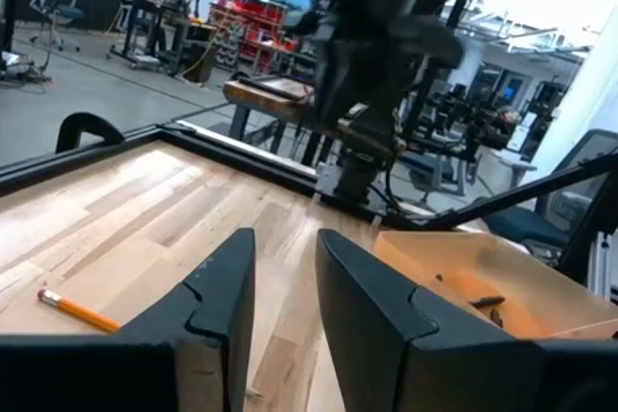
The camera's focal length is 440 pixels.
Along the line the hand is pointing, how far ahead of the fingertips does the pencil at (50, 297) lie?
Roughly 19.4cm ahead of the tips.

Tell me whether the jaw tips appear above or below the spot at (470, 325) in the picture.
In the picture, the jaw tips are above the spot at (470, 325).

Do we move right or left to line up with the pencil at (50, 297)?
Confirmed: left.

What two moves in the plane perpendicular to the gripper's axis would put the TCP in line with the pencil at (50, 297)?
Go 17.2cm to the left and 15.3cm down.

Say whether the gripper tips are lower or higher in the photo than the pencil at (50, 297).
The gripper tips are higher in the photo.

